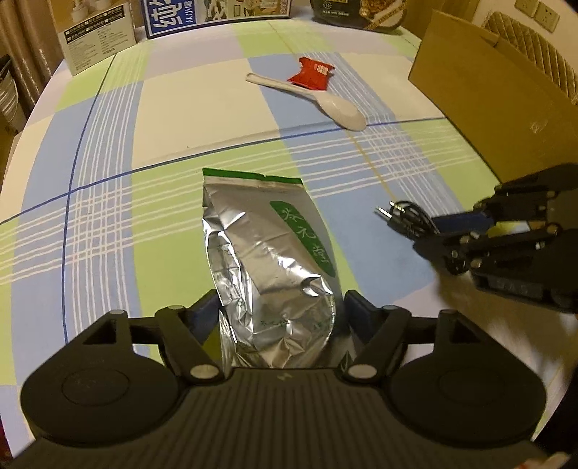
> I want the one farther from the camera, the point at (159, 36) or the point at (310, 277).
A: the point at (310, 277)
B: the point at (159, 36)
B
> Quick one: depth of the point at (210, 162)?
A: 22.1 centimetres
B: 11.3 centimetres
A
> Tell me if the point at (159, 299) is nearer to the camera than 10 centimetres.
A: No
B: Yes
A
